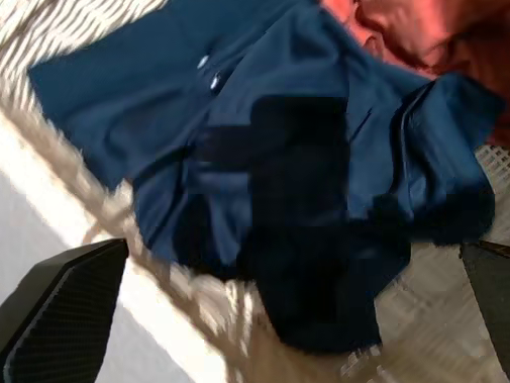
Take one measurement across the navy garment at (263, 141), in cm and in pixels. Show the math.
Real size ≈ 17.6 cm
Edge pixels: (181, 264), (342, 26)
Size in pixels = √((342 − 181)² + (264 − 26)²) = 287 px
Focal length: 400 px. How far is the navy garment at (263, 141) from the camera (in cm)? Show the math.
Depth = focal length × real size / size in pixels = 400 × 17.6 / 287 = 24.5 cm
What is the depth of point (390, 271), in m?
0.255
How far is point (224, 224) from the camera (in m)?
0.251
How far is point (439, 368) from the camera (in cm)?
23.6
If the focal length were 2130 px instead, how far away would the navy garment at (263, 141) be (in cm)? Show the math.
Depth = focal length × real size / size in pixels = 2130 × 17.6 / 287 = 130.6 cm
